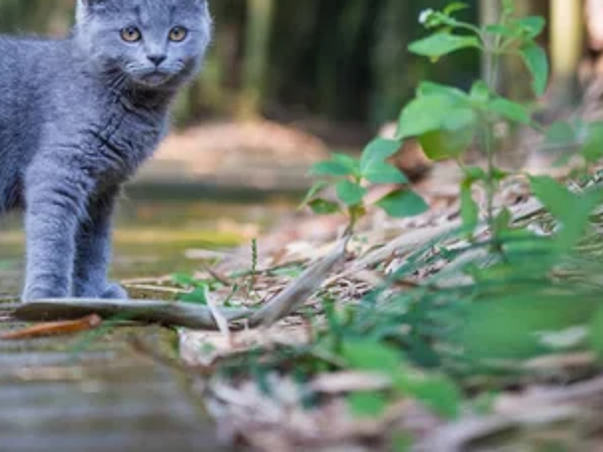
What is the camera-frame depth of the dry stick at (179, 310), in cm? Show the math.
Edge pixels: (17, 319), (345, 254)
True size across the view ≈ 18.9 cm
Size in the image = √((345 - 17)² + (319 - 254)²) = 334 px
Focal length ≈ 2940 px
Depth = focal length · true size / size in the image = 2940 · 18.9 / 334 = 166.4 cm
